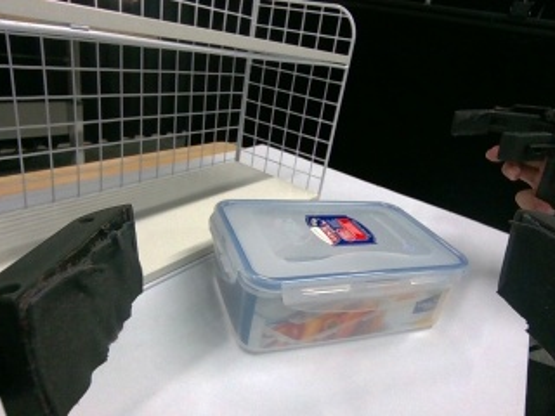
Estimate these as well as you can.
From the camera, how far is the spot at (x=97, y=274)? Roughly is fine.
3 inches

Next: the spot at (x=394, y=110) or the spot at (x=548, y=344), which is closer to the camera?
the spot at (x=548, y=344)

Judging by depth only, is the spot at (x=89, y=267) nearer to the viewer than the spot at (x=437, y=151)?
yes

